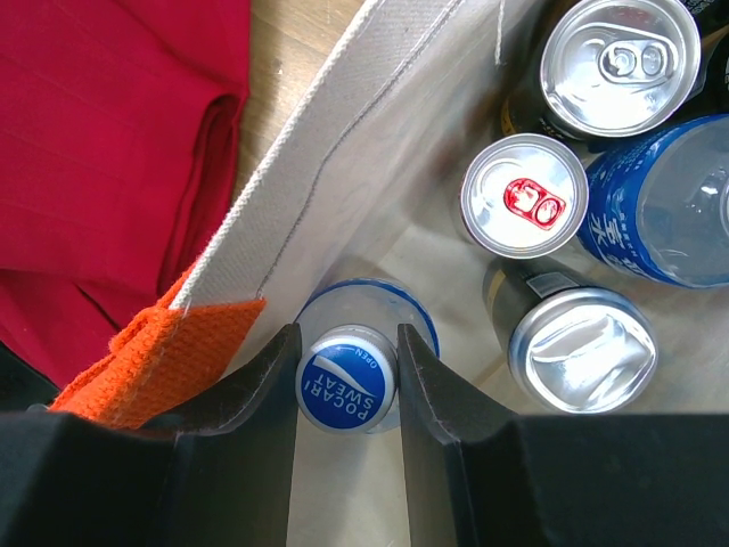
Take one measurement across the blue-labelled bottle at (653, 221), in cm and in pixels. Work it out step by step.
Physical size ≈ 5.3 cm
Edges: (653, 136), (653, 279)
Apparent size = 279 − 136 = 143 px
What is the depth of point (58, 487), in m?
0.036
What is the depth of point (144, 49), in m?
0.309
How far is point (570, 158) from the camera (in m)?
0.181
